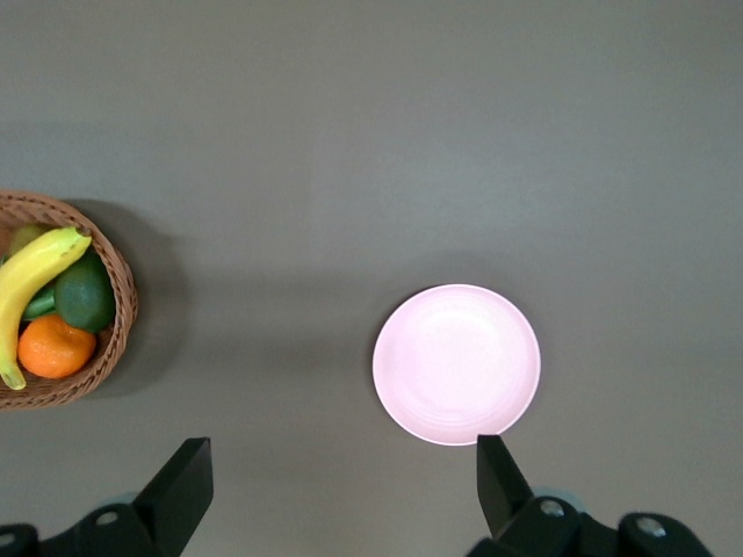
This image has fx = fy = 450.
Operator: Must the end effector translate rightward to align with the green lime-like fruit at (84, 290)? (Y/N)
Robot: N
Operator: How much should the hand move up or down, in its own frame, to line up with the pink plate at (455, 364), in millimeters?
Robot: Move 87 mm down.
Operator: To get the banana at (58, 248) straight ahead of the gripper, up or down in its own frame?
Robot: It's up in the gripper's frame.
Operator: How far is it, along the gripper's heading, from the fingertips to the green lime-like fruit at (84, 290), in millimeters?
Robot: About 324 mm.
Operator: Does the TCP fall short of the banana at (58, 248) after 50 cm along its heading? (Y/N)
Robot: N
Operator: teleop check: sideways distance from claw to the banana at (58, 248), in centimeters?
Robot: Maybe 31.0 cm to the left.
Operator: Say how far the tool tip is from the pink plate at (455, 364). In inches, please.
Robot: 15.8 in away.
